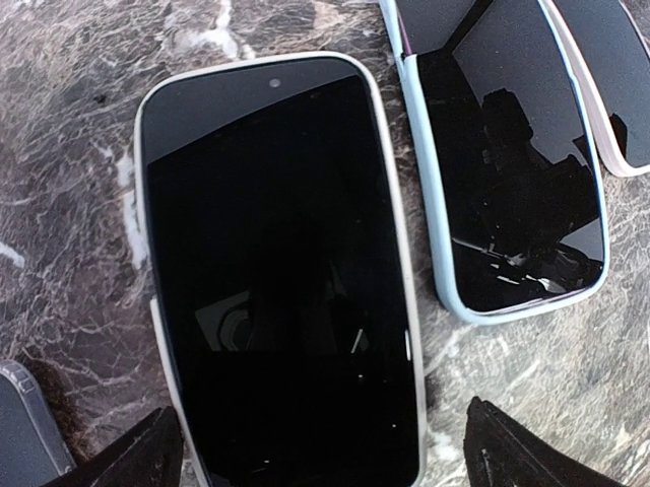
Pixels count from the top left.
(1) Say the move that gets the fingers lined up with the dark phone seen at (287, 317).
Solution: Left: 1 cm; up: 3 cm.
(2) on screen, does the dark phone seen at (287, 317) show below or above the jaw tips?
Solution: Above.
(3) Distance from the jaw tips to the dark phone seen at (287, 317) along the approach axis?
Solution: Approximately 2 cm.
